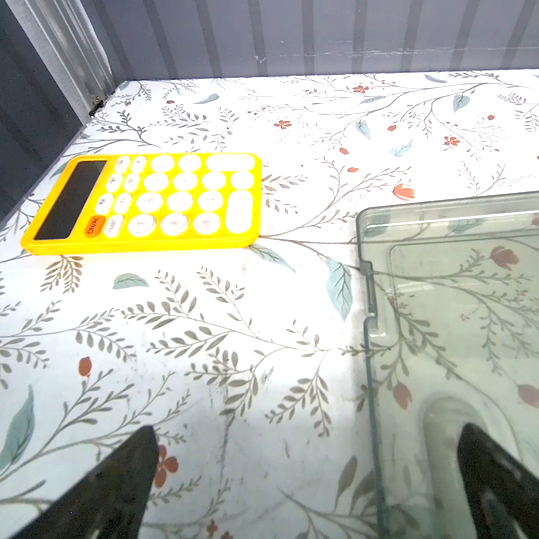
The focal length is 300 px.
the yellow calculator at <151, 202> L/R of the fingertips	Left
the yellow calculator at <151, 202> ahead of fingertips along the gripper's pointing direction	13.5 centimeters
